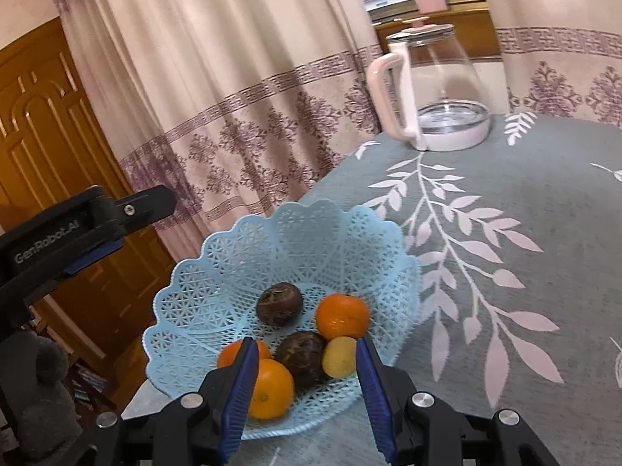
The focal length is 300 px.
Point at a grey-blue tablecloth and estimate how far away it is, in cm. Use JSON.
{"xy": [525, 336], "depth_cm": 15.9}
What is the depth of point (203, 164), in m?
1.134
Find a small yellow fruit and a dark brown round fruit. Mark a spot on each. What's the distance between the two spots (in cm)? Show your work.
Small yellow fruit: pixel (338, 358), depth ≈ 17.8 cm
Dark brown round fruit: pixel (300, 353), depth ≈ 19.1 cm
Offset across the image ≈ 2.4 cm
Depth offset = 19.1 - 17.8 = 1.3 cm
Total distance = √(offset across the image² + depth offset²) = √(2.4² + 1.3²) = 2.7 cm
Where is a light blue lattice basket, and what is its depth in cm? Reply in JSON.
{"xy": [213, 288], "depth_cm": 27.6}
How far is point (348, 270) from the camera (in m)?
0.258
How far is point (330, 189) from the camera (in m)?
0.395
